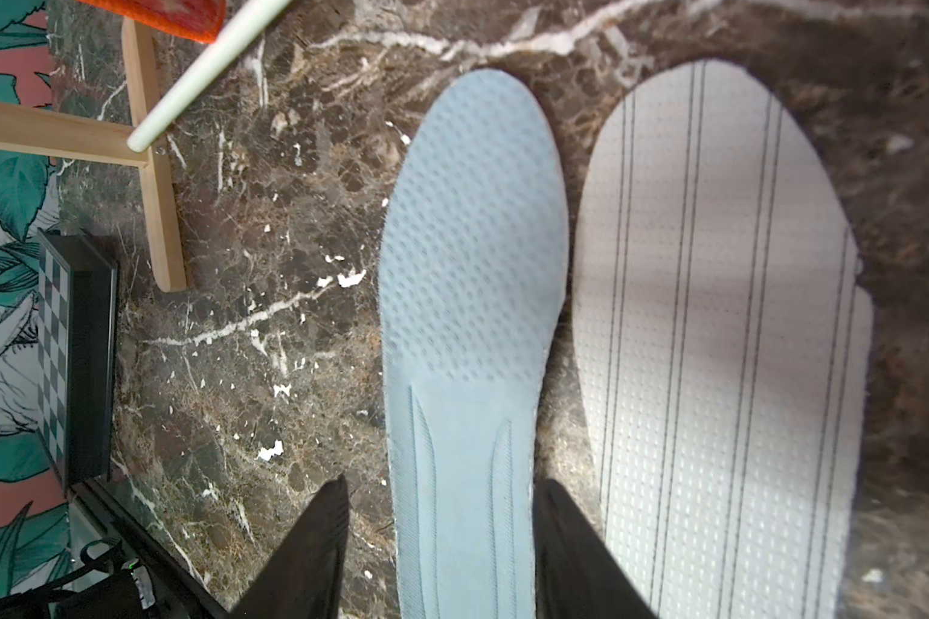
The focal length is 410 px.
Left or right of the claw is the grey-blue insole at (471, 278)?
right
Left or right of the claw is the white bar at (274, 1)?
left
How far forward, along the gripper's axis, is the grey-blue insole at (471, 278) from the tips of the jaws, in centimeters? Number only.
8.3
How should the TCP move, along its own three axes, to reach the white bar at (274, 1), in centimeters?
left: 8.3 / up: 10.8 / forward: 17.5
